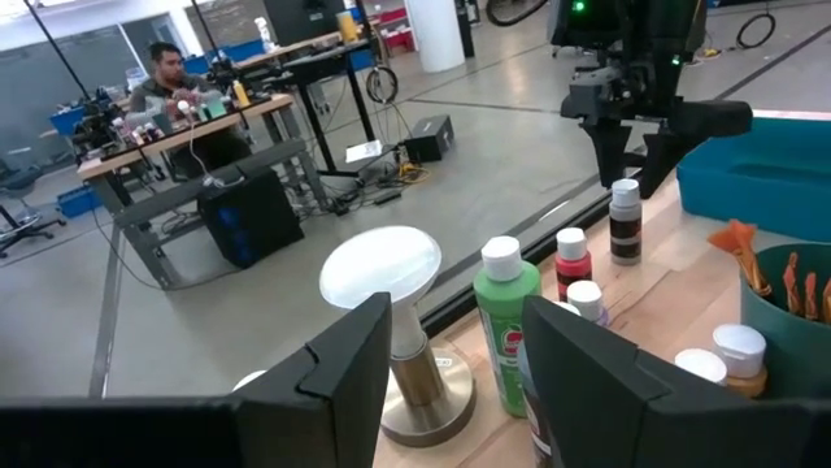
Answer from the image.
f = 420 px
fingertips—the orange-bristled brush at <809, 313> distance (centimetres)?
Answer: About 24.9cm from the orange-bristled brush at <809, 313>.
